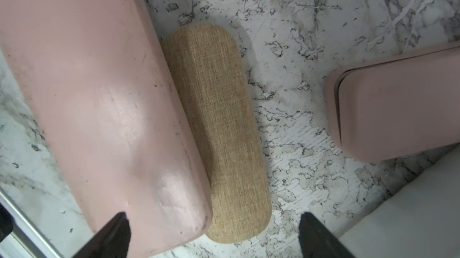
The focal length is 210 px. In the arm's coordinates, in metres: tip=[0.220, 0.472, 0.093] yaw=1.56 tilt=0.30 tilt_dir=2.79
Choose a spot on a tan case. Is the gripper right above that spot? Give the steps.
Tan case: pixel (217, 134)
Where the gripper would land: (210, 167)
Gap right in the image: about 0.005 m
Gap up in the image: about 0.021 m
Image right, in the arm's axes = (cos(yaw), sin(yaw)) = (cos(1.56), sin(1.56)) = (0.011, 1.000)
Image up, in the arm's axes = (-sin(yaw), cos(yaw)) = (-1.000, 0.011)
Move = gap right * image right + gap up * image up = 0.005 * (0.011, 1.000) + 0.021 * (-1.000, 0.011) = (-0.021, 0.005) m
Goal = tip + move = (0.220, 0.472) + (-0.021, 0.005) = (0.199, 0.477) m
Distance to move = sqrt((-0.021)^2 + 0.005^2) = 0.022 m
Lined up (within 0.02 m)? 0.022 >= 0.02, so no
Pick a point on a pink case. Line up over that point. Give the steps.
Pink case: pixel (89, 95)
Where the gripper would land: (210, 167)
Gap right in the image: about -0.059 m
Gap up in the image: about 0.049 m
Image right, in the arm's axes = (cos(yaw), sin(yaw)) = (cos(1.56), sin(1.56)) = (0.011, 1.000)
Image up, in the arm's axes = (-sin(yaw), cos(yaw)) = (-1.000, 0.011)
Move = gap right * image right + gap up * image up = -0.059 * (0.011, 1.000) + 0.049 * (-1.000, 0.011) = (-0.050, -0.058) m
Goal = tip + move = (0.220, 0.472) + (-0.050, -0.058) = (0.170, 0.414) m
Distance to move = sqrt((-0.050)^2 + (-0.058)^2) = 0.077 m
Lined up already (within 0.02 m)? 0.077 >= 0.02, so no
